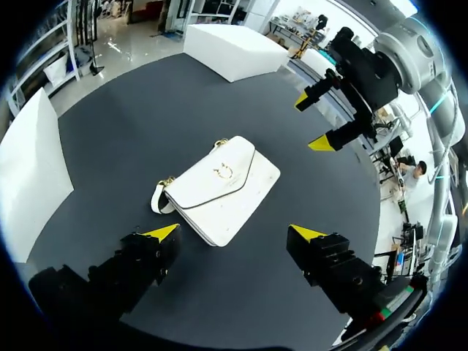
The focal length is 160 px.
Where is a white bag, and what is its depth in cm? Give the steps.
Location: (219, 189)
Endpoints: (191, 167), (250, 215)
Span in pixels = √((250 - 191)² + (215 - 167)²) = 76 px
Real span ≈ 13.4 cm
Distance from the camera = focal length × real span / span in pixels = 160 × 13.4 / 76 = 28.2 cm
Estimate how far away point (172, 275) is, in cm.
22.6
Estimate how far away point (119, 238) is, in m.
0.21
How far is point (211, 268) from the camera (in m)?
0.26
